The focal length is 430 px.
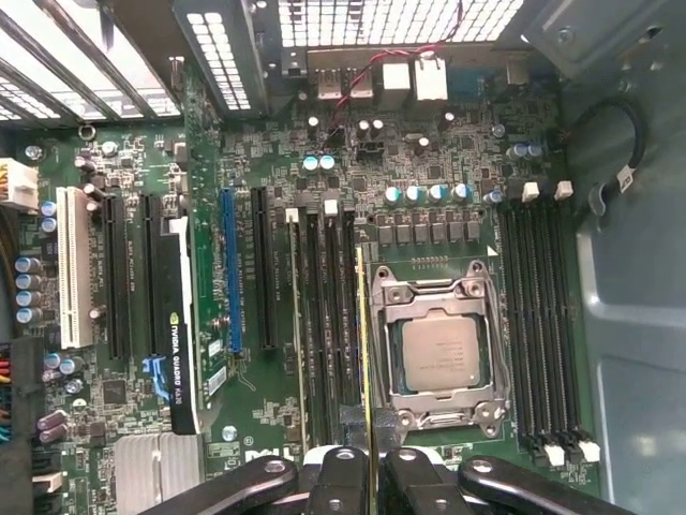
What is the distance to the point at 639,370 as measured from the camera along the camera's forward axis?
21.4 cm

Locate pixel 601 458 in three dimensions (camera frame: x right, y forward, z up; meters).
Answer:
(0.152, 0.244, -0.113)

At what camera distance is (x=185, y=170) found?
185mm

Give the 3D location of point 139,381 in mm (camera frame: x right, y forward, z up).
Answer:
(-112, 234, -65)

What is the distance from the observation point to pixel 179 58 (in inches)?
6.96

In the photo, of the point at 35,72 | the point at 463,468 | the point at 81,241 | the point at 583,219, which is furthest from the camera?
the point at 583,219

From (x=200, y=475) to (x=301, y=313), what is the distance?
102 millimetres

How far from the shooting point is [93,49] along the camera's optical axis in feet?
0.558

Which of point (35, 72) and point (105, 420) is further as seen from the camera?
point (105, 420)

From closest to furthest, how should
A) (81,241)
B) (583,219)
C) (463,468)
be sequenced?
(463,468)
(81,241)
(583,219)

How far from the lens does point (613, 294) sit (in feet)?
0.761

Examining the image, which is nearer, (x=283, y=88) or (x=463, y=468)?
(x=463, y=468)

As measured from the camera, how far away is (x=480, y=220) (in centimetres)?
25.3

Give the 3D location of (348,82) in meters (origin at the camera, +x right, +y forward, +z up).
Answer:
(0.004, 0.236, 0.101)

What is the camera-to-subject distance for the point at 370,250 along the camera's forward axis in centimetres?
24.7

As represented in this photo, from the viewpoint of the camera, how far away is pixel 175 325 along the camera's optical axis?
170mm

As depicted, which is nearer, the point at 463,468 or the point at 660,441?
the point at 463,468

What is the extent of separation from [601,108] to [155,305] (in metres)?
0.263

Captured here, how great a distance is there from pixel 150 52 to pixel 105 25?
0.018 m

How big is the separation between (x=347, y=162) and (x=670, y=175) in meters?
0.158

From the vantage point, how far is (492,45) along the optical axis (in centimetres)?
22.4

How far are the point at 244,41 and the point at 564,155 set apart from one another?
197 mm

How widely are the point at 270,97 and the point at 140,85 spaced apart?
68 mm
